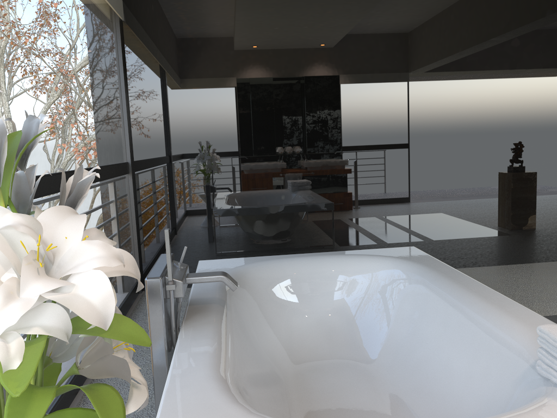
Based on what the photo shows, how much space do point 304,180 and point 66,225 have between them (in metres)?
3.43

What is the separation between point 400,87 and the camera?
4052mm

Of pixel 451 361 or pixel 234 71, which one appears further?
pixel 234 71

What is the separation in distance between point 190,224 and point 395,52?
2.23 m

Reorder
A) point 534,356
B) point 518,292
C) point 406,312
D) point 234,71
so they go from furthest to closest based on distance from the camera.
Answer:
point 234,71
point 518,292
point 406,312
point 534,356

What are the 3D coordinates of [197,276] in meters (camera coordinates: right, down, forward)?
(-0.32, 0.29, 1.92)

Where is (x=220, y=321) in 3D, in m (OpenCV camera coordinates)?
(-0.23, 0.46, 1.87)

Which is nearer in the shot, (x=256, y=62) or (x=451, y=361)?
(x=451, y=361)

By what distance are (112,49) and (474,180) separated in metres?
4.86

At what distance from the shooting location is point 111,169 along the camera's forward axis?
3.29 metres

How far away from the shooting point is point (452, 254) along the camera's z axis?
14.0ft

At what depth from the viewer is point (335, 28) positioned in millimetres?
3943

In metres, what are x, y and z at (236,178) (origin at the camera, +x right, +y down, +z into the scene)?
(-0.35, -0.22, 4.01)

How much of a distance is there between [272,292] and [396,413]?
926 millimetres

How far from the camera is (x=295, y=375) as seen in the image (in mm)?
2391

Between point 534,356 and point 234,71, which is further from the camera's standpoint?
point 234,71

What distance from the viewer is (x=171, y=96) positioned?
3.88 meters

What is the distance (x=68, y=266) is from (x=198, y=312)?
4.41 ft

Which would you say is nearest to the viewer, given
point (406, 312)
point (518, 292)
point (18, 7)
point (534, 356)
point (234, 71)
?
point (534, 356)

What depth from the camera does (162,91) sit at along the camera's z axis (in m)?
3.87

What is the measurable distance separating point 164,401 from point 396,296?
5.21 ft

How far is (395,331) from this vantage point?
2.47 meters

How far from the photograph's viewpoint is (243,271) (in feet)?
8.66
